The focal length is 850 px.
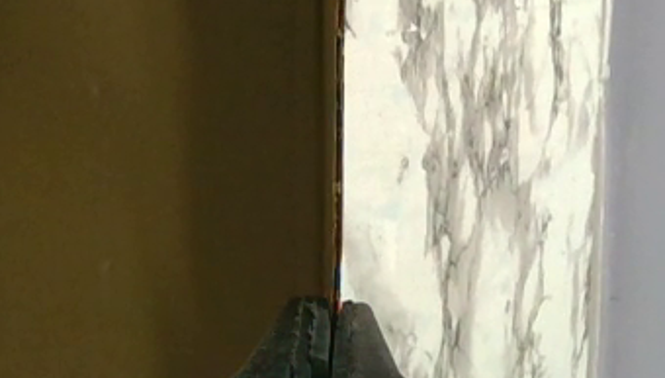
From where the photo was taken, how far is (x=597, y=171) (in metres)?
0.584

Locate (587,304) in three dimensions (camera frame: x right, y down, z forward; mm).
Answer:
(184, 83, 601)

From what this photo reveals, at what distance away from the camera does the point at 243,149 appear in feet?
0.588

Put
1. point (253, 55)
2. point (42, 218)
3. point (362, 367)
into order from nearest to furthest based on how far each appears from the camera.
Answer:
point (362, 367) → point (253, 55) → point (42, 218)

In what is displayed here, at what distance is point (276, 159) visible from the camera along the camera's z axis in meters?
0.177

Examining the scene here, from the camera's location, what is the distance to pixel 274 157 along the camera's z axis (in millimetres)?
177

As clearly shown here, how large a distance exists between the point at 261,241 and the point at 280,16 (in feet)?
0.154

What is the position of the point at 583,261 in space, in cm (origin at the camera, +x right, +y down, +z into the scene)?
(17.6, 5.1, 58.4)

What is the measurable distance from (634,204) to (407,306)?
0.284 metres

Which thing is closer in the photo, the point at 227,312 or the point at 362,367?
the point at 362,367

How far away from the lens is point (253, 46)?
0.576 ft

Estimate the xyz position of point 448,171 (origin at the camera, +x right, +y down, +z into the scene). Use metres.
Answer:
(0.057, -0.008, 0.411)

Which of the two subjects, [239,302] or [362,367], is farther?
[239,302]

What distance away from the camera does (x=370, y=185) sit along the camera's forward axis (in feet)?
1.171

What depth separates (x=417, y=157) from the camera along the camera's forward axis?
38.6 centimetres

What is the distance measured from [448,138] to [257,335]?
0.790 feet

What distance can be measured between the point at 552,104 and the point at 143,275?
1.199ft

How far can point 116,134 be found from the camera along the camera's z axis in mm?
190

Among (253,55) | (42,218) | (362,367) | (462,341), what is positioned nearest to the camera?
(362,367)

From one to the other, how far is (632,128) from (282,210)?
0.477m

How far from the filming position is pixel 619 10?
582 millimetres

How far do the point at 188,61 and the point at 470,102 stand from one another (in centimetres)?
25.9
